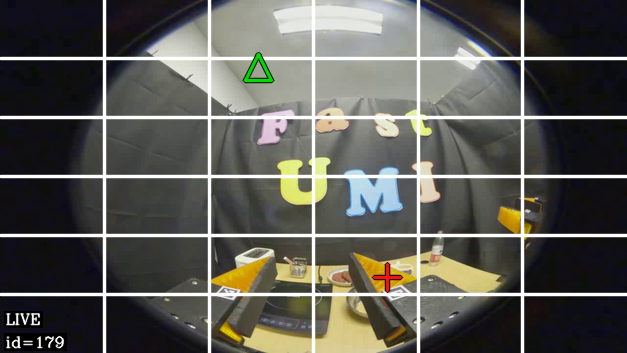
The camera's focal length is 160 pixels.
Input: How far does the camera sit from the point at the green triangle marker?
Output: Around 1.686 m.
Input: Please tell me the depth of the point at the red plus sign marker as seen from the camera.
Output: Around 0.089 m.
